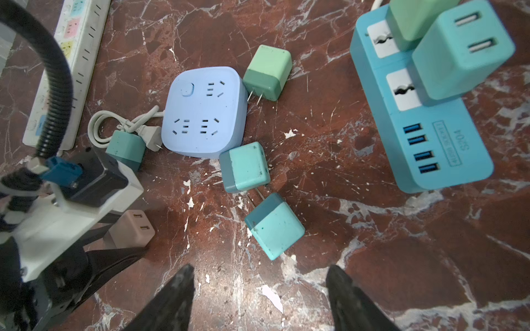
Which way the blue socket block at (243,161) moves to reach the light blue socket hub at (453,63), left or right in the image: right.
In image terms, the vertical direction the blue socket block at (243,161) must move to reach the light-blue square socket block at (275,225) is down.
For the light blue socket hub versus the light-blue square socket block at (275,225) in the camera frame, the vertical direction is up.
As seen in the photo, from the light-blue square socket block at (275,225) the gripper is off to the left.
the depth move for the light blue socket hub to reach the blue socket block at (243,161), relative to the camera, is farther
